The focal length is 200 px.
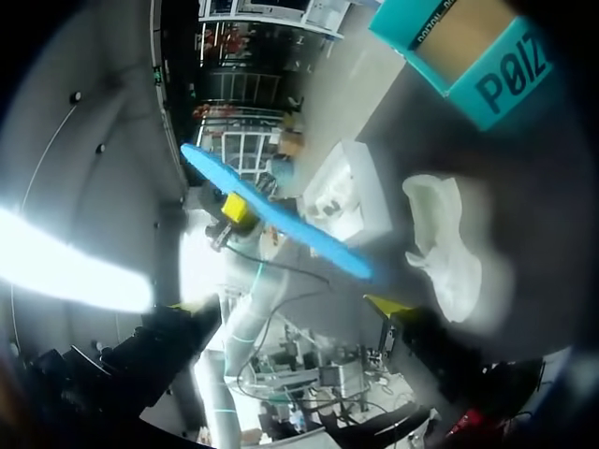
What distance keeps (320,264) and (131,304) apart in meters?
2.951

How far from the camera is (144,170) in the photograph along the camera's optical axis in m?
2.972

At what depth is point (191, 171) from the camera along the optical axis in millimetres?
4655

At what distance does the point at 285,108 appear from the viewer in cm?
332.3

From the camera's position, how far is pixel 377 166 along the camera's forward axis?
526mm

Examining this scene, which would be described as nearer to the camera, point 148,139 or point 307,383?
point 307,383

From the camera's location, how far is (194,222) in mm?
4689

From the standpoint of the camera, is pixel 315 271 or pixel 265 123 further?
pixel 265 123

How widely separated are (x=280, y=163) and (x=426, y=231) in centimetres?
368.4

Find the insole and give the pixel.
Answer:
(282, 222)

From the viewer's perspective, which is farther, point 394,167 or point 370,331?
point 370,331

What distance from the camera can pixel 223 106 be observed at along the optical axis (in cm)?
288.3

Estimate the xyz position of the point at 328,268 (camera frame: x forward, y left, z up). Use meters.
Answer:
(0.866, -0.160, -0.195)

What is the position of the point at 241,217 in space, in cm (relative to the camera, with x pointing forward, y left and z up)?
(22.7, 6.1, 0.9)

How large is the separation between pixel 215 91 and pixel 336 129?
3846 mm

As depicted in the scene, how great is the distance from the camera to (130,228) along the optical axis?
2811 millimetres

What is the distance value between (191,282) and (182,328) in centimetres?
483.7

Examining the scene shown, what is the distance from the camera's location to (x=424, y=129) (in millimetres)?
341
